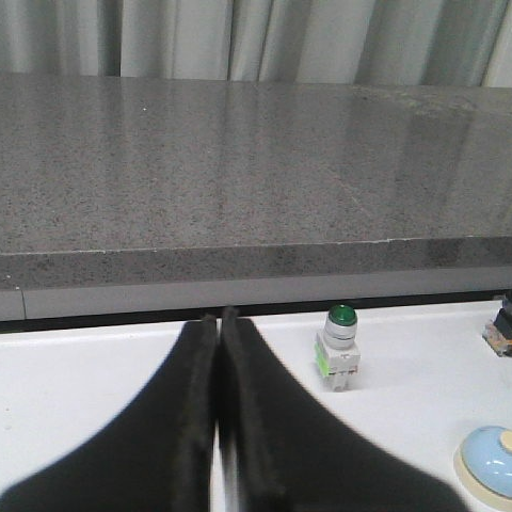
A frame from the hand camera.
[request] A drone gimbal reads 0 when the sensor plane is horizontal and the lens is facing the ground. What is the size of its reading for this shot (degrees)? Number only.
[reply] 58
